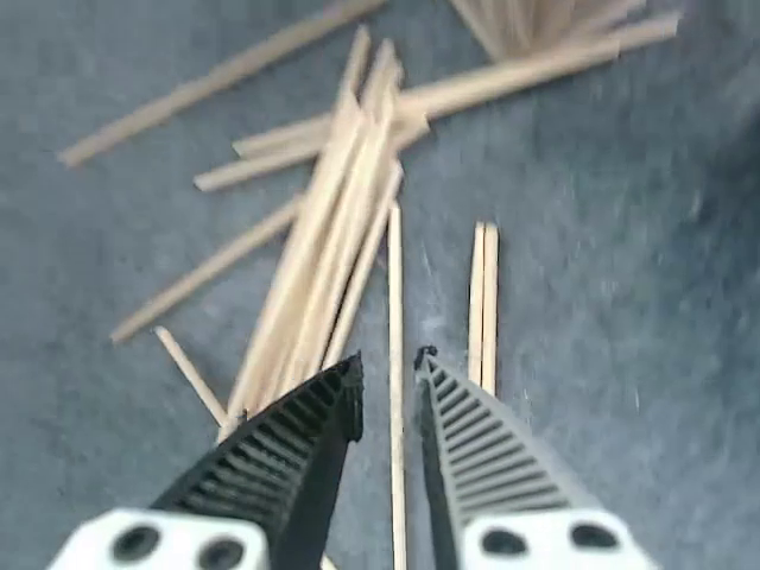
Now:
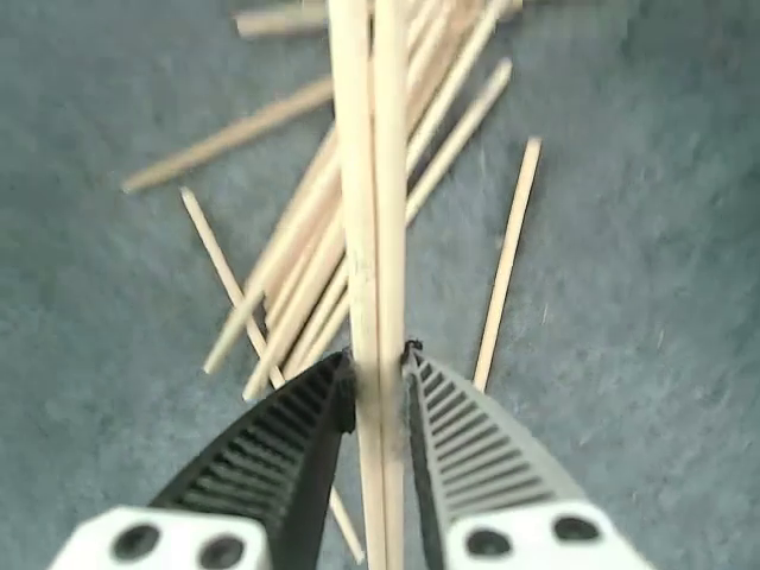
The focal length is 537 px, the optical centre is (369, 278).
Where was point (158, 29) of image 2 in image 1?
[127, 195]
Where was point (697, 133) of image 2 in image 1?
[619, 200]
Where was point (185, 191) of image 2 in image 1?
[161, 329]
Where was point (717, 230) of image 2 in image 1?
[664, 285]
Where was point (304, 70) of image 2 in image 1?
[258, 211]
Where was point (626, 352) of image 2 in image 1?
[604, 420]
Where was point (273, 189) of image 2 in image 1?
[245, 315]
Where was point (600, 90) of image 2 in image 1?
[519, 179]
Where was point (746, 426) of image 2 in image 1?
[752, 476]
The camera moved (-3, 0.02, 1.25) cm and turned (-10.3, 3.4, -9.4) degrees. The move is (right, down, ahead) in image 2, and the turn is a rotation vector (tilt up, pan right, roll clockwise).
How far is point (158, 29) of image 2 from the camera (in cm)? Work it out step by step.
In image 1: (127, 195)
Lens distortion: small
With the camera's turn undone = (127, 195) rotated by (10.3, -3.4, 9.4) degrees = (100, 43)
Disparity in x = 100 − 158 = -58 px
Pixels from centre = 100 − 369 = -269 px
Depth = (focal length × move right − pixels from centre × move ahead) / disparity = (537 × (-3) − (-269) × 1.25) / (-58) = (-1611 − (-336.25)) / (-58) = -1274.75 / (-58) = 22.0 cm
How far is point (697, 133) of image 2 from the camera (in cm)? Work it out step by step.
In image 1: (619, 200)
Lens distortion: small
With the camera's turn undone = (619, 200) rotated by (10.3, -3.4, 9.4) degrees = (607, 142)
Disparity in x = 607 − 697 = -90 px
Pixels from centre = 607 − 369 = 238 px
Depth = (focal length × move right − pixels from centre × move ahead) / disparity = (537 × (-3) − 238 × 1.25) / (-90) = (-1611 − 297.5) / (-90) = -1908.5 / (-90) = 21.2 cm
